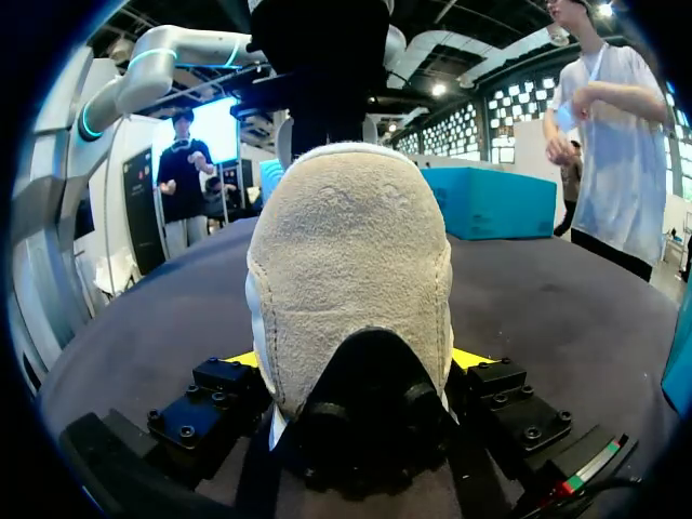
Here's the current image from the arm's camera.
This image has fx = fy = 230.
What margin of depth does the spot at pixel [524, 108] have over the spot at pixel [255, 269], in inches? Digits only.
133.2
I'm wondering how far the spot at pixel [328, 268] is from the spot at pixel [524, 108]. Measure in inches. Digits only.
256.1
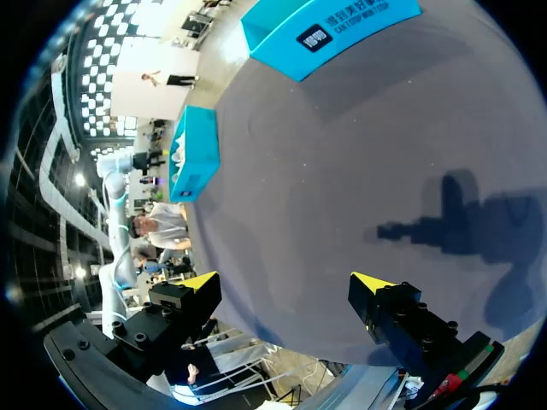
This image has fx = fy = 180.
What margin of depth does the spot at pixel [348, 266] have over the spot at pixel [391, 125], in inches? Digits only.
2.7
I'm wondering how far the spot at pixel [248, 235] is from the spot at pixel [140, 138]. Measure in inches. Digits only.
339.4
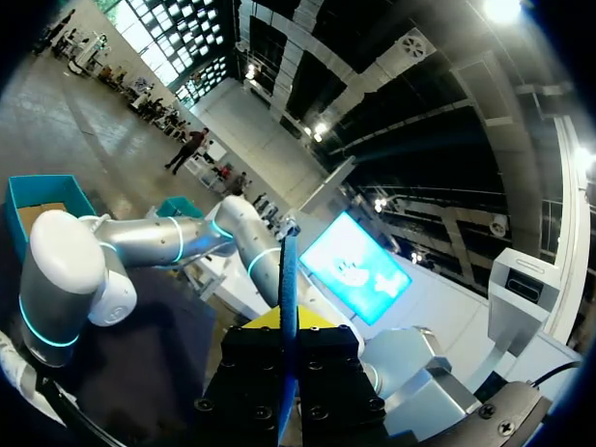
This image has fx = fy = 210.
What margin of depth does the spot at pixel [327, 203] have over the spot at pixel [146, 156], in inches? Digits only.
177.9
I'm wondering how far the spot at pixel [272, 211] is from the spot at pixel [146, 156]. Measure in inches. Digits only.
163.0
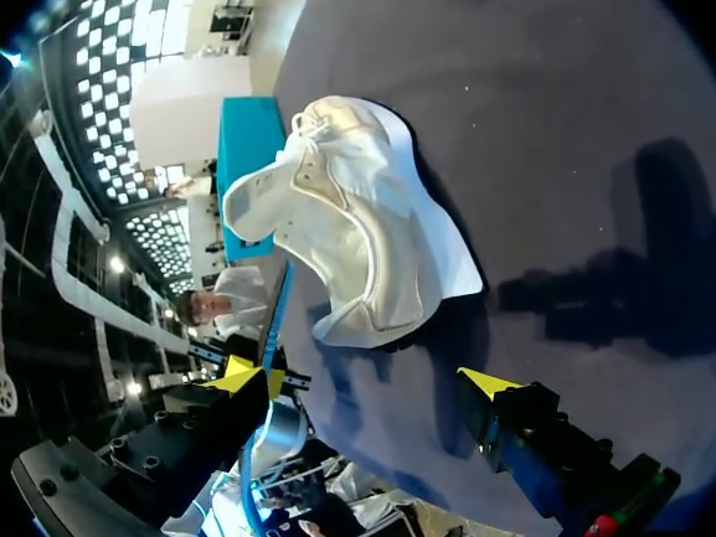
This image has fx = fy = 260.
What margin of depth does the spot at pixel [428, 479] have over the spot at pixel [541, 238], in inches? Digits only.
5.5
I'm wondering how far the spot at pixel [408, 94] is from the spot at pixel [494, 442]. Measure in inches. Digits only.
10.5
